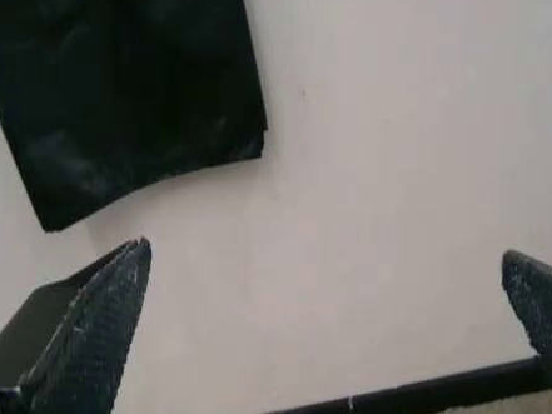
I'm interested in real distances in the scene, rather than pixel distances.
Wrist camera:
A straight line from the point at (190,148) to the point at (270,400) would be 362 millimeters long.
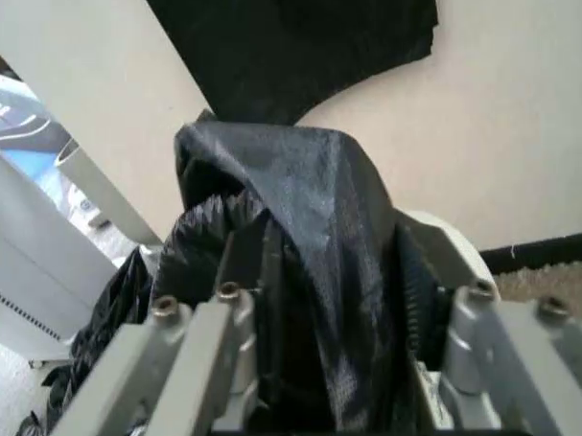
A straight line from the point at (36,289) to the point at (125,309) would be 304 millimeters long.
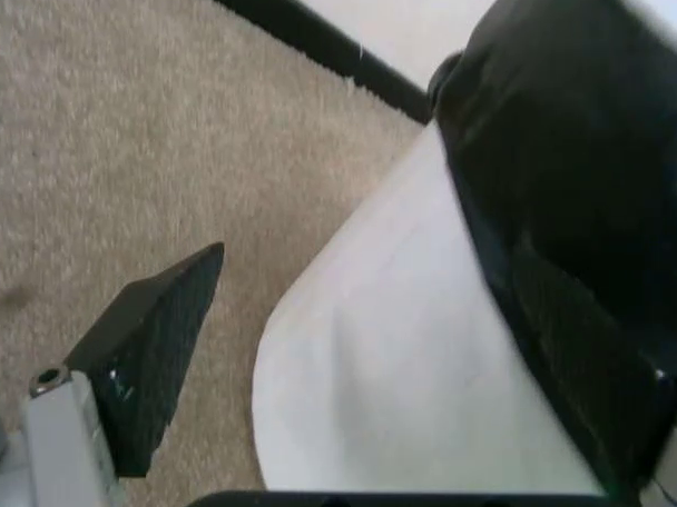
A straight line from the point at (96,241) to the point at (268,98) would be 262 millimeters long.
